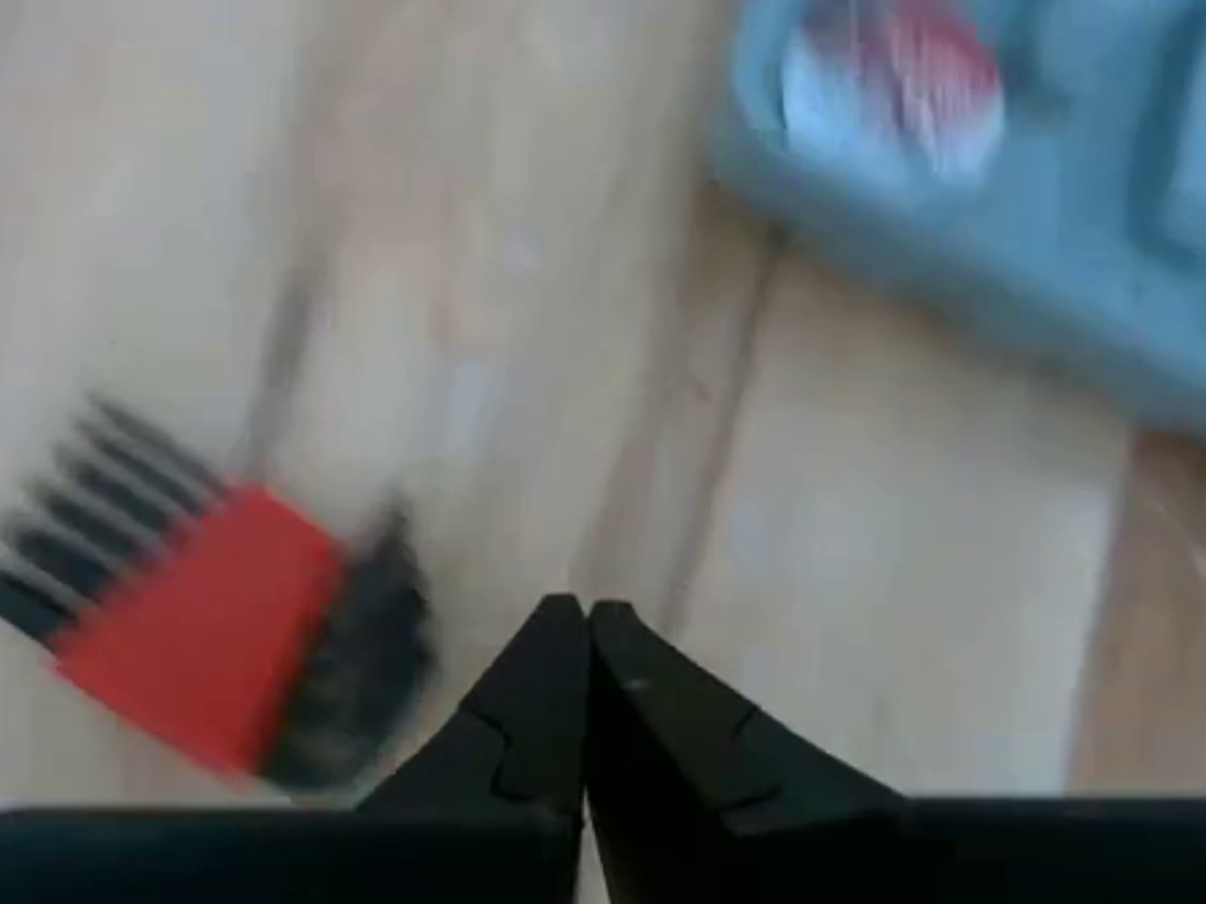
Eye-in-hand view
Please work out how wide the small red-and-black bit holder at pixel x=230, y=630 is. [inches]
The small red-and-black bit holder at pixel x=230, y=630 has a width of 1.3 inches.
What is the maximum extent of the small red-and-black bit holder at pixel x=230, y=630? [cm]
Lengthwise, the small red-and-black bit holder at pixel x=230, y=630 comes in at around 5.8 centimeters.
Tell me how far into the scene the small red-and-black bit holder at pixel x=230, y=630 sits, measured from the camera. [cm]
The depth of the small red-and-black bit holder at pixel x=230, y=630 is 11.2 centimeters.
